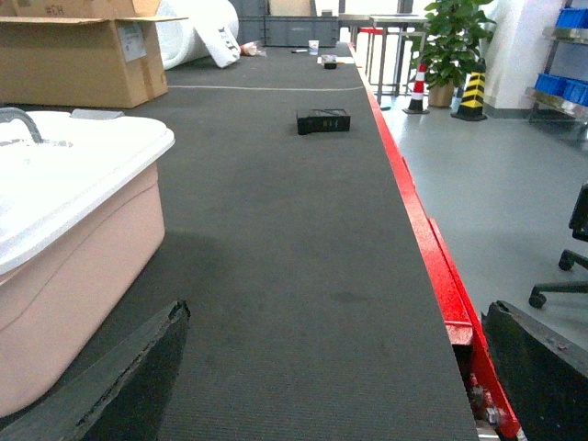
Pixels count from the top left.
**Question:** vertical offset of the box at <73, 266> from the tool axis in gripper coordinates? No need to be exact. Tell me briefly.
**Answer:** It's 11 centimeters down in the gripper's frame.

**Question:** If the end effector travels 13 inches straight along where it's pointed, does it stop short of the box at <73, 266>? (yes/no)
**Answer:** no

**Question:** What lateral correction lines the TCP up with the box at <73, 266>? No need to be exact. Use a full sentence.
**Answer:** The left-right offset of the box at <73, 266> with respect to the end effector is 20 centimeters left.

